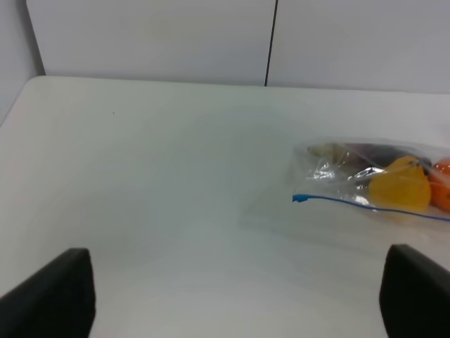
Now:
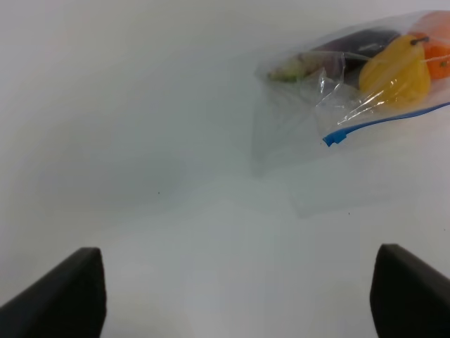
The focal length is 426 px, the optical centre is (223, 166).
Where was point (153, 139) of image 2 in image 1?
[191, 239]
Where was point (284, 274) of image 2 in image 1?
out of view
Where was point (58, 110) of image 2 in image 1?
[115, 212]
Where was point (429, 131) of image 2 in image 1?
[428, 240]
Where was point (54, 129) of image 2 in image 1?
[111, 229]
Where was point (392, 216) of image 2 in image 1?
hidden
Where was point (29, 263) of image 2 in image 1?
out of view
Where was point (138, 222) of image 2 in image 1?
[177, 314]
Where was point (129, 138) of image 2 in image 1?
[171, 238]
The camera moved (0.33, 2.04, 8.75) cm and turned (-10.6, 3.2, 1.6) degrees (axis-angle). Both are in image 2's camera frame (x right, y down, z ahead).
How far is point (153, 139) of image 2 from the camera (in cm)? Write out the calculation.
Match in image 1: (191, 239)
Lens distortion: small
Corrected for the turn = (191, 239) rotated by (10.6, -3.2, -1.6) degrees = (168, 161)
Parallax in y = 161 - 139 = 22 px
Pixels from centre = 161 - 166 = -5 px
Depth = (focal length * move down - pixels from centre * move ahead) / parallax = (426 * 2.04 - (-5) * 8.75) / 22 = (869.04 - (-43.75)) / 22 = 912.79 / 22 = 41.5 cm
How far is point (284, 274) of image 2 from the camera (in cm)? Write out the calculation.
Match in image 1: out of view, so can't triangulate
Estimated depth ~ 33.4 cm
